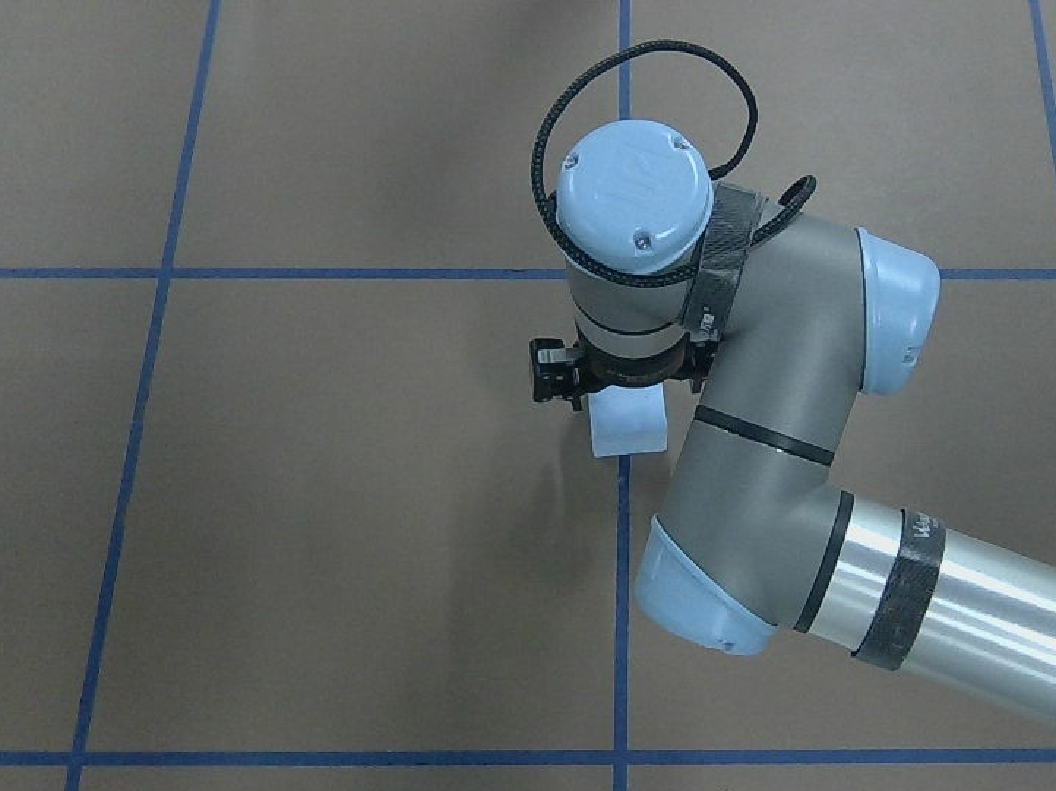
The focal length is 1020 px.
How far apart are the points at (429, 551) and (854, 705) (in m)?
0.351
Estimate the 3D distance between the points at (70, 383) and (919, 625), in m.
0.725
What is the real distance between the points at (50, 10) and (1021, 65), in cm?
93.9
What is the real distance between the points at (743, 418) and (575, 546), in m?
0.352
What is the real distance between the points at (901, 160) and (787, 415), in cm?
53.1
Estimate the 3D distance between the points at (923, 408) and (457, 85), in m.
0.526
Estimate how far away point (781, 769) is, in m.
0.758
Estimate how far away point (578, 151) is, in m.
0.491
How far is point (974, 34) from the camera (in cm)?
99.4
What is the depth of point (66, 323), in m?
0.877
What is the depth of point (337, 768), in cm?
75.3
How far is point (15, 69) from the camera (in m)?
0.971
